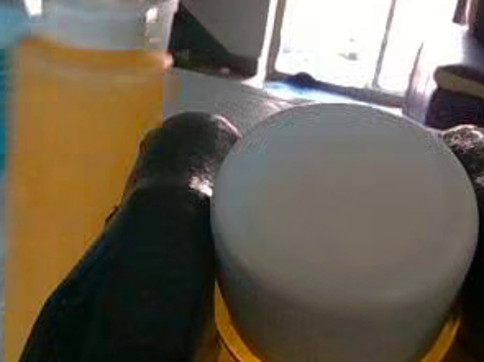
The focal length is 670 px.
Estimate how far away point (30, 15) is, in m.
0.23
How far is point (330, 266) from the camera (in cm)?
6.4
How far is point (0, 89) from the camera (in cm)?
23.1
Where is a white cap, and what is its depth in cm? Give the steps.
Pixel: (345, 217)
Edge pixels: (217, 248), (473, 248)
Size in the image = 473 − 217 = 256 px
True size ≈ 2.6 cm
Distance from the camera = focal length × true size / size in the image = 670 × 2.6 / 256 = 6.8 cm
